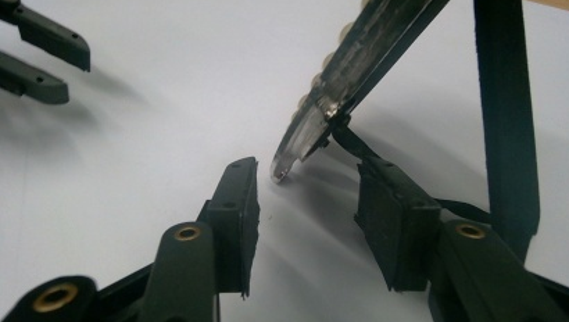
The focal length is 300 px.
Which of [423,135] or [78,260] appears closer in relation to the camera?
[78,260]

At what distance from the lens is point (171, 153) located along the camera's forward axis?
0.187 meters

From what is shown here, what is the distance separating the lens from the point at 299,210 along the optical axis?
161 millimetres

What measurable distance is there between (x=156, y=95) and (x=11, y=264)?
13.3 centimetres

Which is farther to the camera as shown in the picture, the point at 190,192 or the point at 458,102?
the point at 458,102

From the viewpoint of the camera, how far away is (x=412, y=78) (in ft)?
0.766

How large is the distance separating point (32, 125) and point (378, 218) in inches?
9.28

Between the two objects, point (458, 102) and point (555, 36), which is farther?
point (555, 36)

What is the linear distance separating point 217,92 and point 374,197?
0.557ft

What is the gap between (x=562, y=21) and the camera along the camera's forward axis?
0.290 m

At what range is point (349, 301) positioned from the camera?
131mm

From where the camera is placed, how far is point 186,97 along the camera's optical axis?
0.728ft

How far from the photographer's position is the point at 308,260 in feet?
0.469

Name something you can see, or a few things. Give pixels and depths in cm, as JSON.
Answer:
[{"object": "stand", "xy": [507, 114], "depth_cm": 9.9}]

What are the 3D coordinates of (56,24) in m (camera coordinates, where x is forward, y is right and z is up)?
(0.196, -0.150, 0.090)

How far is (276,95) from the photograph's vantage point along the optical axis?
223mm

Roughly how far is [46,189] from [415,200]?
0.194m

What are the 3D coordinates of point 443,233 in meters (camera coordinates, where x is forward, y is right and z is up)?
(0.067, 0.035, -0.016)
